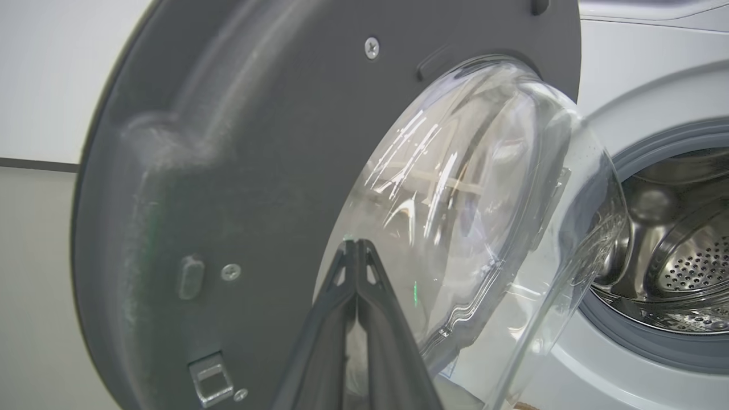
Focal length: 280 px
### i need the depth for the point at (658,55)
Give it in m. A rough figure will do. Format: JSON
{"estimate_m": 0.29}

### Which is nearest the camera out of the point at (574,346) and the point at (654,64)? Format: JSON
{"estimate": "point at (654,64)"}

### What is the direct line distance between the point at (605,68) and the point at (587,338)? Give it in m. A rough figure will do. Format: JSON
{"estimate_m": 0.39}

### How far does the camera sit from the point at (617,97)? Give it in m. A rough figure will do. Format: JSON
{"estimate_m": 0.32}

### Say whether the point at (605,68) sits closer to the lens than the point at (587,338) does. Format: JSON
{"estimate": true}

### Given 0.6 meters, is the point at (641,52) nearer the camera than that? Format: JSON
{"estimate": true}

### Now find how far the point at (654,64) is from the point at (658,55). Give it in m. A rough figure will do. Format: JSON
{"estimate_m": 0.01}

